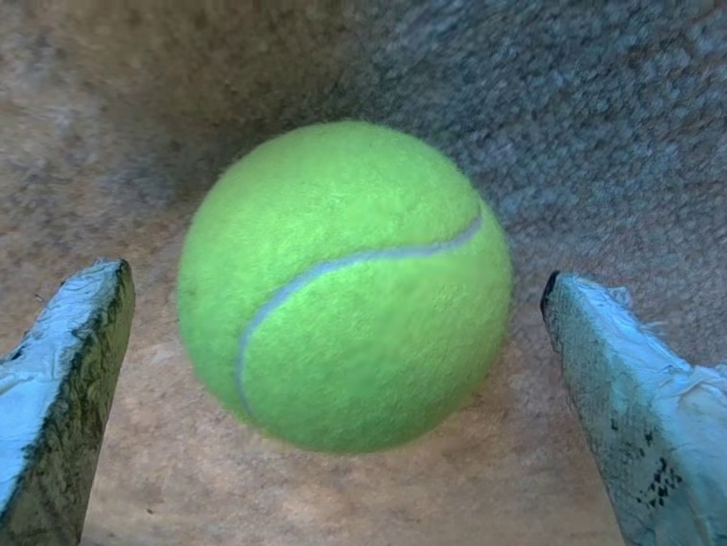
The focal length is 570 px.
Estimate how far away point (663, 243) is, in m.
0.140
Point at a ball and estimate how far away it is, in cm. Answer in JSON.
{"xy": [343, 288], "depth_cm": 9.1}
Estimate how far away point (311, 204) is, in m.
0.092
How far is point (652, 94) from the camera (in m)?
0.116
